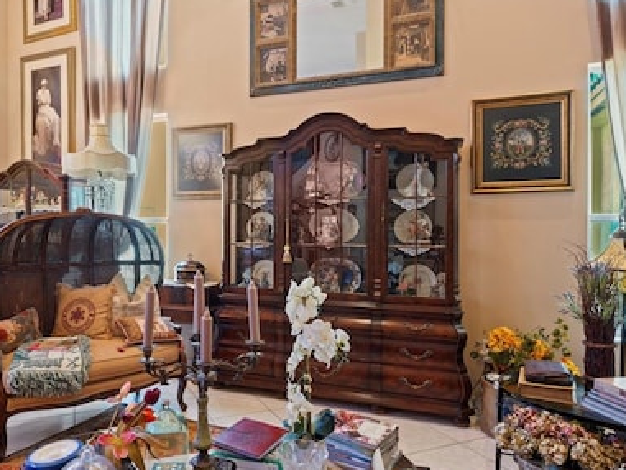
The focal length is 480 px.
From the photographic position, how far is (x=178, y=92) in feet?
14.3

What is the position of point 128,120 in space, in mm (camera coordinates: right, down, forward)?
(-1714, -1060, 4296)

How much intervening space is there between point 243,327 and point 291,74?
2.10 meters

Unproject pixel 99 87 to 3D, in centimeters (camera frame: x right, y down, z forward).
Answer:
(-206, -142, 443)

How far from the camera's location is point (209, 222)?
4251 mm

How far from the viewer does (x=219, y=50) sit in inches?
168

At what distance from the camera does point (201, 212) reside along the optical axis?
14.0 ft

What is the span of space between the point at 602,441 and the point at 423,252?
4.87ft

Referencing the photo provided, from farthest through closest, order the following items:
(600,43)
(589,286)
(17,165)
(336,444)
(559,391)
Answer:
1. (17,165)
2. (600,43)
3. (589,286)
4. (559,391)
5. (336,444)

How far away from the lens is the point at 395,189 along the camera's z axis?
138 inches

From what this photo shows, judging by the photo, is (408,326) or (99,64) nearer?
(408,326)

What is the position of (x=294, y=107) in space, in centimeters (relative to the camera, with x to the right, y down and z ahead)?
(-17, -106, 404)

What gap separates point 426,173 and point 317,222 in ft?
2.72

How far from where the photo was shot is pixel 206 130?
4251mm

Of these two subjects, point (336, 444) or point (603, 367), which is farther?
point (603, 367)

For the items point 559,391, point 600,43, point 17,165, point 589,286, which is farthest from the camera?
point 17,165

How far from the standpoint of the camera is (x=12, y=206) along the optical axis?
4376mm

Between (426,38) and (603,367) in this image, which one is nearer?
(603,367)

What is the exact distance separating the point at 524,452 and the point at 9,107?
221 inches

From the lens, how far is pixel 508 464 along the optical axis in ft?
9.23

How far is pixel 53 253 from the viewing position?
11.1 feet

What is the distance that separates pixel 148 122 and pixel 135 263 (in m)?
1.36

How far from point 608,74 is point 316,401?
2.87 meters
